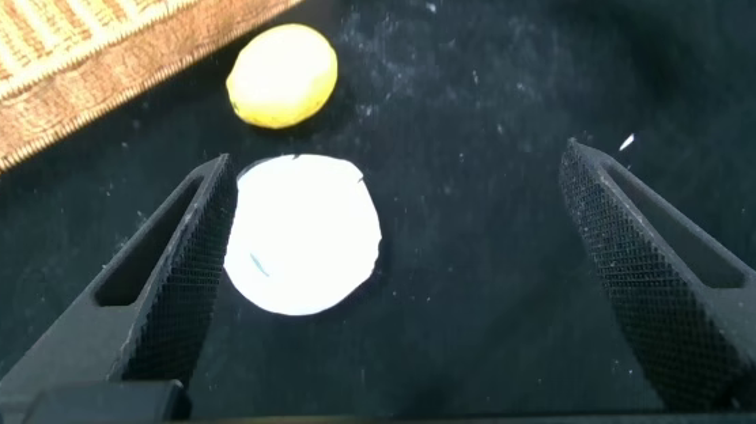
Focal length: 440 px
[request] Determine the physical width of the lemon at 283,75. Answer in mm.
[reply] 80
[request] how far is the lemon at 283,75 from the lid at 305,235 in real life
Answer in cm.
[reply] 11
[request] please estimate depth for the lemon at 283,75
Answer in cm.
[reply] 29
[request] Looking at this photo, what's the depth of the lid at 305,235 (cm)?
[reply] 28
